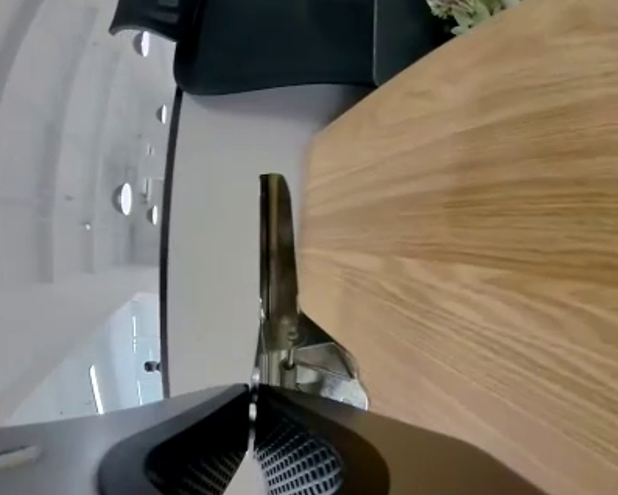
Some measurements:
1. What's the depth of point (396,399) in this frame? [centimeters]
20.4 centimeters
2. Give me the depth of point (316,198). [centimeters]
40.8 centimeters
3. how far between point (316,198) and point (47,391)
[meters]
5.101 meters
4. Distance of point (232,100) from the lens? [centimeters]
40.8 centimeters
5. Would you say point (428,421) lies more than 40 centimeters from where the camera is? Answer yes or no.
No
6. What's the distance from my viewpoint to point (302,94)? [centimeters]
46.3 centimeters
